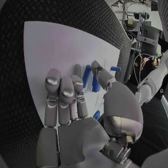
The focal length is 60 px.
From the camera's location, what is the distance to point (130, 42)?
0.439 meters

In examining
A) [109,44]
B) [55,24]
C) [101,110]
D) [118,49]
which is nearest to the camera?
[55,24]

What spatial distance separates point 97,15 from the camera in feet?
0.415

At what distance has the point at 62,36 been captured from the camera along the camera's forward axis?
0.321ft

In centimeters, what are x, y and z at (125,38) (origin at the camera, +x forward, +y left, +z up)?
(31.4, -27.8, 25.0)

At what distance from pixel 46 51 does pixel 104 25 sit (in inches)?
7.27

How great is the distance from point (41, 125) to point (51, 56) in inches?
5.44

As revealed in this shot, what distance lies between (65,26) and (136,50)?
126.4 centimetres

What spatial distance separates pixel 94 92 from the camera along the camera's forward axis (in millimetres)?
232

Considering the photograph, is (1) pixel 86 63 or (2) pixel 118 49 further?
(2) pixel 118 49

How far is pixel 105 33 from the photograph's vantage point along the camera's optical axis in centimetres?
17.2

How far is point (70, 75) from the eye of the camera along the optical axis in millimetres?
140

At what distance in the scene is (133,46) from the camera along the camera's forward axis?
114.5 cm

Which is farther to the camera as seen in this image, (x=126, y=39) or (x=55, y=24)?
(x=126, y=39)

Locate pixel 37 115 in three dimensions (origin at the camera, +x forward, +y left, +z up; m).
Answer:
(0.112, 0.108, -0.058)

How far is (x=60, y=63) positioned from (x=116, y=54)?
0.280m

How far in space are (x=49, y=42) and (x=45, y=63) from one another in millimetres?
31

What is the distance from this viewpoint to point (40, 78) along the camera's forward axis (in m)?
0.096

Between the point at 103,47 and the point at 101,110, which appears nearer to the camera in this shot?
the point at 103,47

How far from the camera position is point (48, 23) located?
73 mm

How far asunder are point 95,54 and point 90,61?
2.5 centimetres

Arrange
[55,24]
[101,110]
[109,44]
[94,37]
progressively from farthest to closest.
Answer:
1. [101,110]
2. [109,44]
3. [94,37]
4. [55,24]

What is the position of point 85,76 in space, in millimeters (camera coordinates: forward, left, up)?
(160, -4, 16)
